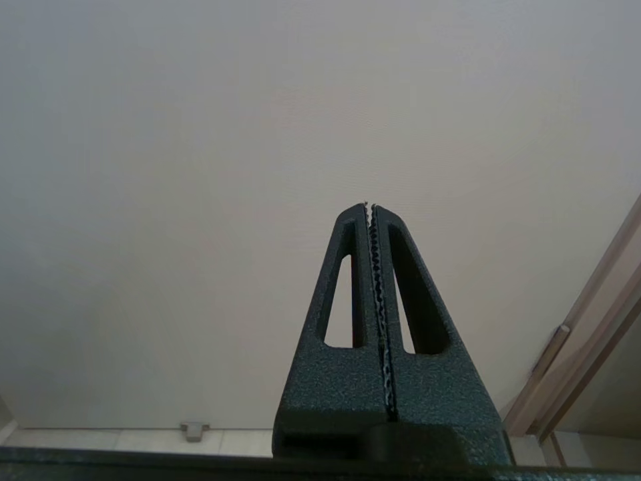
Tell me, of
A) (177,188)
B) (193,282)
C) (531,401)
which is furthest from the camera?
(531,401)

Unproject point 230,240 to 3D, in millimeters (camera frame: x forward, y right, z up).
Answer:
(551, -115, 0)

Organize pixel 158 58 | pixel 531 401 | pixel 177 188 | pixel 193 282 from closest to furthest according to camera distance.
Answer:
pixel 158 58 < pixel 177 188 < pixel 193 282 < pixel 531 401

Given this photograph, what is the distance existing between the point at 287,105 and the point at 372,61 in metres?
0.10

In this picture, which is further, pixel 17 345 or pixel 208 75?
pixel 17 345

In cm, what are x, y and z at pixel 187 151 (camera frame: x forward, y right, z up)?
(48.0, -14.8, 9.8)

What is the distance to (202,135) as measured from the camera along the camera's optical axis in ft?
1.54

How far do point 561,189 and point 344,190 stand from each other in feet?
0.85

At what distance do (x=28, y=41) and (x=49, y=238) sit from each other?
24.0 cm

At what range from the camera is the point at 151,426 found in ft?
2.63

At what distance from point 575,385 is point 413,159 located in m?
0.50

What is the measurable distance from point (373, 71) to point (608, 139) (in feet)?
0.90

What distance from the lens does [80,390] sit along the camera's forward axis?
0.73 m

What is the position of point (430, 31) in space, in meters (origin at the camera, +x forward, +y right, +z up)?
(0.407, 0.104, 0.198)

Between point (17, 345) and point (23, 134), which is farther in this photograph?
point (17, 345)

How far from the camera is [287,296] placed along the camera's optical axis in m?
0.61

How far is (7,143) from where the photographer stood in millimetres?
473

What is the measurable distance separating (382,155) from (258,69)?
16.1 cm

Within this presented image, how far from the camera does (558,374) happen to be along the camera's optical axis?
0.70 meters

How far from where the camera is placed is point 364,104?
0.45 metres

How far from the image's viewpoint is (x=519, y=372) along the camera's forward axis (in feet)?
2.36

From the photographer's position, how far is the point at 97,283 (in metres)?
0.59

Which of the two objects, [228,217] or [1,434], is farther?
[1,434]
